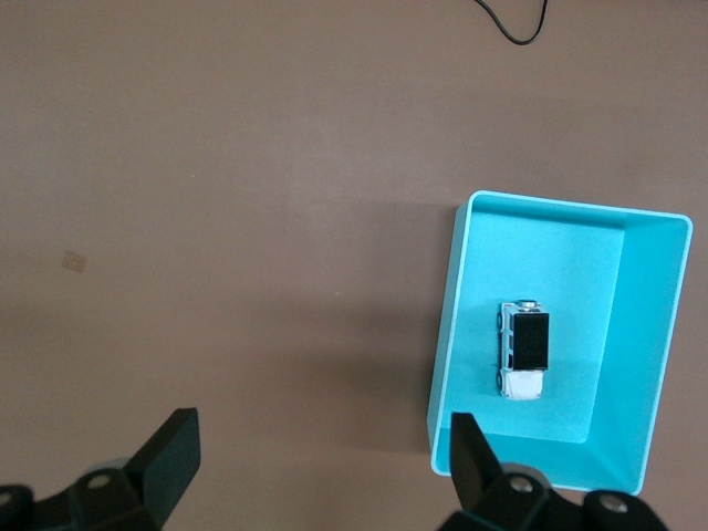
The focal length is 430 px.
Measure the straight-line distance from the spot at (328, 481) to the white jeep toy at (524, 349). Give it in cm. 32.3
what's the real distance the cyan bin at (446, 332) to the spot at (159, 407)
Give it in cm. 40.1
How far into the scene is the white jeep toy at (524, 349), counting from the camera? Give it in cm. 51.4
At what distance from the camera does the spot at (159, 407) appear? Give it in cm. 58.3
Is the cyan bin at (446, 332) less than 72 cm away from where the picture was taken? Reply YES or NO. YES
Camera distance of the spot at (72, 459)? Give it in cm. 59.1
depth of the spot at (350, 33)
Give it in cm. 53.6
